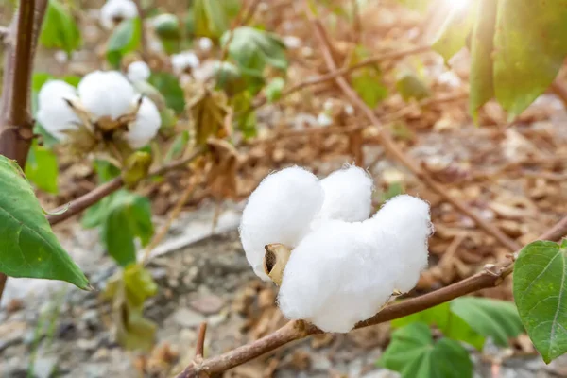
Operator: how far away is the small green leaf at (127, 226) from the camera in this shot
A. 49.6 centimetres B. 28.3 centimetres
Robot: A
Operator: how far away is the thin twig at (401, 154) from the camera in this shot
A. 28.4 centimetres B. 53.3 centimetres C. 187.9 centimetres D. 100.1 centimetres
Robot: B
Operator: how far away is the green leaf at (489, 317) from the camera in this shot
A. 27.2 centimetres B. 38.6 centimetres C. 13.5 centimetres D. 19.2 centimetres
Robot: B
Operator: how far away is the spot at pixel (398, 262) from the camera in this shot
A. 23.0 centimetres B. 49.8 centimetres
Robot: A
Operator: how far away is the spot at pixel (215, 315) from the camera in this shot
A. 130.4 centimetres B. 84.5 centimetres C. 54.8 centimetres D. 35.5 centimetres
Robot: C
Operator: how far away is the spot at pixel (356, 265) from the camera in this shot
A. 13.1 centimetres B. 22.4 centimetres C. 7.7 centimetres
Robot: B
